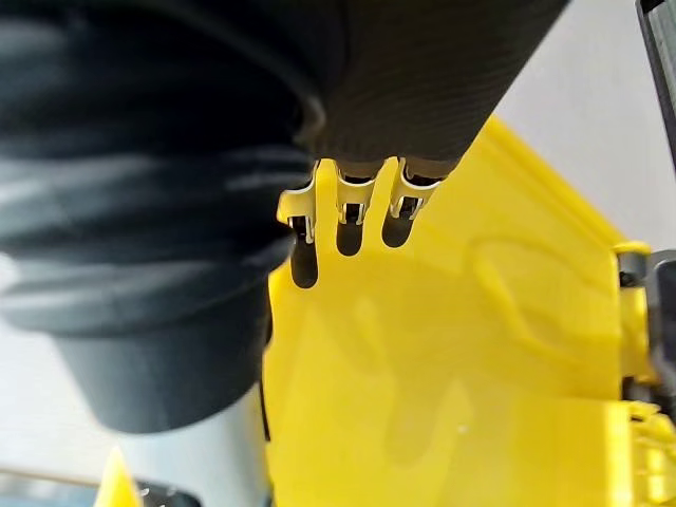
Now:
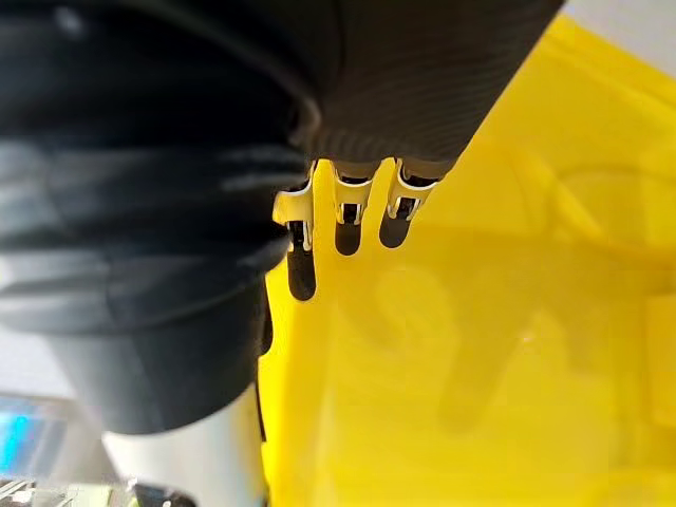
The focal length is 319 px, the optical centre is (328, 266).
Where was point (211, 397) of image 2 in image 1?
on the gripper
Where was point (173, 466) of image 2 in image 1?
moved
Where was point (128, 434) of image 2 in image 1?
on the gripper
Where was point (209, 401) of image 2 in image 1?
on the gripper
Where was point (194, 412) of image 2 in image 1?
on the gripper
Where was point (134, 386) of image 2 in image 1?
on the gripper
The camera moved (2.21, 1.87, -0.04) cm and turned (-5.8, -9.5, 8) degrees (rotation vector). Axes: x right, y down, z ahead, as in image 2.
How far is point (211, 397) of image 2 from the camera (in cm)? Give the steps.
Match in image 1: it moves with the camera, so can't triangulate
Estimated depth ≈ 7.0 cm
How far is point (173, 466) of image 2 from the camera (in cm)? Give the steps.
Match in image 1: it moved, so can't triangulate
Estimated depth ≈ 6.9 cm
